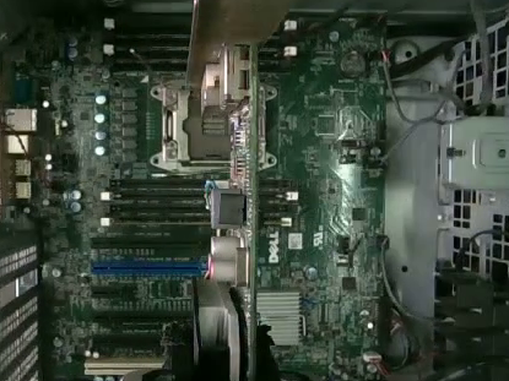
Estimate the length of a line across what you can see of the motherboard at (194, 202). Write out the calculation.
Real size ≈ 30.1 cm
Opposite edges: (11, 202), (383, 202)
Size in pixels = 383 - 11 = 372 px
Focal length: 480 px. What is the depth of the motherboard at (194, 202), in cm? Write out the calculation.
Distance = focal length × real size / size in pixels = 480 × 30.1 / 372 = 38.8 cm
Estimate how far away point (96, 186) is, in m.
0.393
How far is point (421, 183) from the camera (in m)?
0.411
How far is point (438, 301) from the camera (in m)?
0.350
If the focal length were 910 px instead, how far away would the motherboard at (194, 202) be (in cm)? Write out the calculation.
Distance = focal length × real size / size in pixels = 910 × 30.1 / 372 = 73.6 cm
